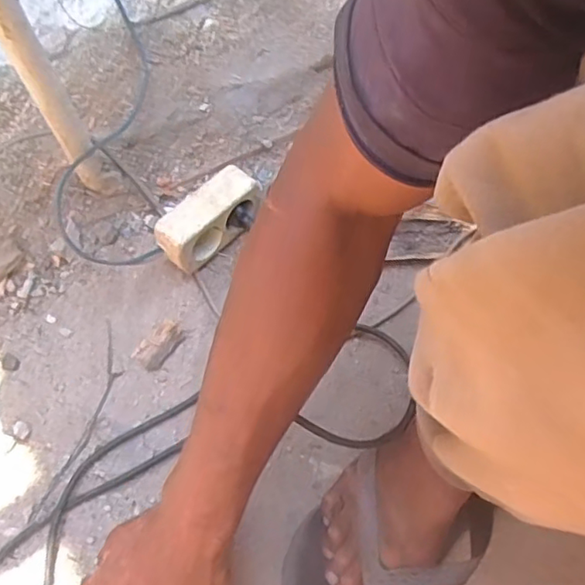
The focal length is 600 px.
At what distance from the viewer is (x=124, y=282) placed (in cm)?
58.5

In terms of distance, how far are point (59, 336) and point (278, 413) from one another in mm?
297

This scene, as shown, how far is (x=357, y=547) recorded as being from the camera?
0.466 meters

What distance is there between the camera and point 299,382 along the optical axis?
1.178 feet

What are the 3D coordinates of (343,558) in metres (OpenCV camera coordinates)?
(0.040, 0.208, 0.465)

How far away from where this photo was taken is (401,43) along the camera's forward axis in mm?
201

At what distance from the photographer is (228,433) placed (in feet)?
1.167

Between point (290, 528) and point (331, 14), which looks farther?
point (331, 14)

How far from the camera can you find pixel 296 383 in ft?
1.175

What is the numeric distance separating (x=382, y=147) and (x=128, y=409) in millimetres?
391

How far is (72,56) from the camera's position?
0.597 m

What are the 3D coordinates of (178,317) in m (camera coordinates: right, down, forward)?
(-0.110, 0.024, 0.575)

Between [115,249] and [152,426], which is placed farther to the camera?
[115,249]

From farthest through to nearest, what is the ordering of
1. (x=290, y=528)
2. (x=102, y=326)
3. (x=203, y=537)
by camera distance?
(x=102, y=326)
(x=290, y=528)
(x=203, y=537)

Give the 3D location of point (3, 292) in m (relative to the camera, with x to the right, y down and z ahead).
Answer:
(-0.277, 0.000, 0.572)

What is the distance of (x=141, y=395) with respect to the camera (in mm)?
547

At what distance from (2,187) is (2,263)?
0.259 feet

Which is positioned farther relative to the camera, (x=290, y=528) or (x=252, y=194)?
(x=252, y=194)

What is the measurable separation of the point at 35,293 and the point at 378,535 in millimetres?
381

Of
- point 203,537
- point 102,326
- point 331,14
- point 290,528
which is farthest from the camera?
point 331,14

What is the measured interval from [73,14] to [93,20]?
0.077 feet

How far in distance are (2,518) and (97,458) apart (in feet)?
0.293

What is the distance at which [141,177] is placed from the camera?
605 mm
